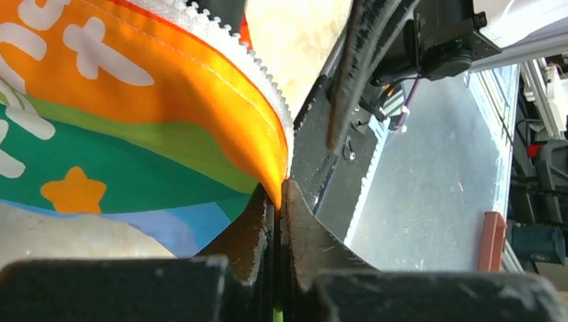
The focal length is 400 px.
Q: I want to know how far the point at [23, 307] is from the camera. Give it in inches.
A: 1.2 inches.
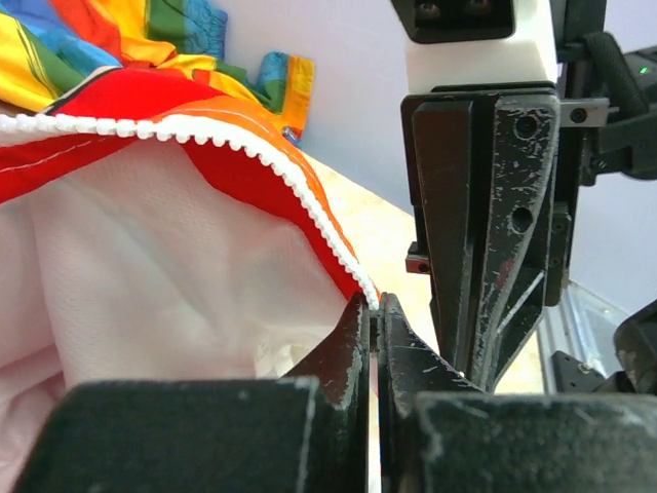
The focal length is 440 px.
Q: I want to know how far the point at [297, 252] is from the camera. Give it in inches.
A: 6.2 inches.
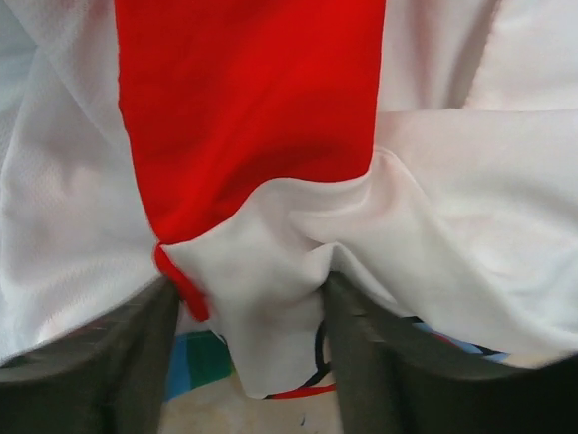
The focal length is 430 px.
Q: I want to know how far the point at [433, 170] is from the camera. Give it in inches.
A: 5.5 inches.
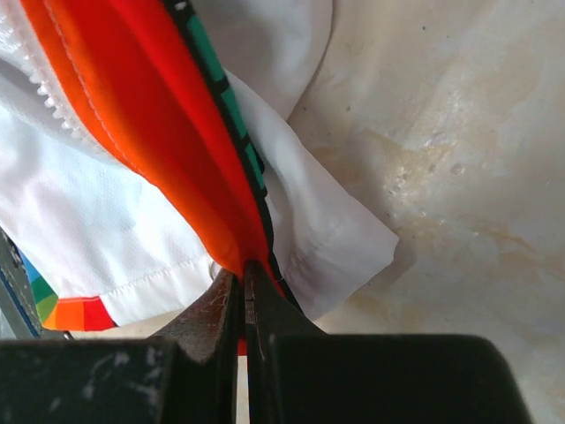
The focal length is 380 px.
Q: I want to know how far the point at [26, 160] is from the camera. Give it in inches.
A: 8.4 inches.
